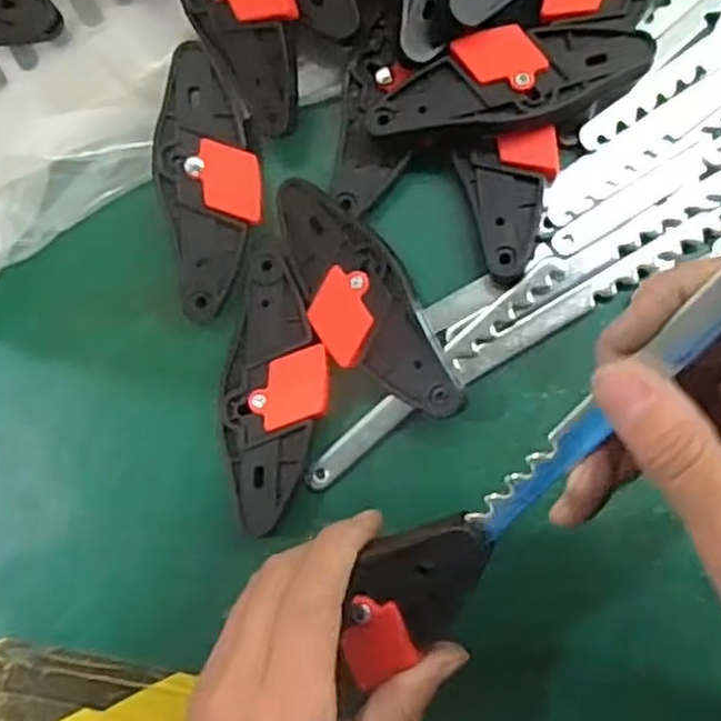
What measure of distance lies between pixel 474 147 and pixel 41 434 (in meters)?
0.246

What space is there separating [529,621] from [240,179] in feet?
0.775

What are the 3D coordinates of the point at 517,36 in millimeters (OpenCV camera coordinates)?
(70, -144, 357)

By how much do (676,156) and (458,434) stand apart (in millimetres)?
159

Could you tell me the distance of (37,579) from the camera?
0.385 metres

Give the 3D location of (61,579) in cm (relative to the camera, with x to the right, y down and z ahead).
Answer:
(-13.8, 10.1, 38.2)

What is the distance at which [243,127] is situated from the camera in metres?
0.378

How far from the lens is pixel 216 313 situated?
376 millimetres

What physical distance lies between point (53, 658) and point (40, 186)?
0.719 feet

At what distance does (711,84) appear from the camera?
0.363 metres

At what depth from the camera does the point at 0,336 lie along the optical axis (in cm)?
40.9

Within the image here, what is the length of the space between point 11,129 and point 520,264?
0.252 metres

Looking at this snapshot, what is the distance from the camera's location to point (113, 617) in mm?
373

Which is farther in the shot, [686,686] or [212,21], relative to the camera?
[212,21]

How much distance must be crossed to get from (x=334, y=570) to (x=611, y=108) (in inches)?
9.44

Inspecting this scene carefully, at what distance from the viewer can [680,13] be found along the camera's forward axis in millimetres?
369

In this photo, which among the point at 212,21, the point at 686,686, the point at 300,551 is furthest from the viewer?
the point at 212,21

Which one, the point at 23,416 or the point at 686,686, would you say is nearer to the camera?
the point at 686,686

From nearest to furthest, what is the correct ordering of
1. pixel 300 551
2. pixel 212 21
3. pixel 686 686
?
pixel 300 551 → pixel 686 686 → pixel 212 21

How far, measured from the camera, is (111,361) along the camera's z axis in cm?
39.0

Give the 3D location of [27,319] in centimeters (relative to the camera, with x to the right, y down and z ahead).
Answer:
(-16.4, -2.0, 40.6)

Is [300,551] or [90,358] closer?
[300,551]

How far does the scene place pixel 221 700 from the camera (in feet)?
0.903
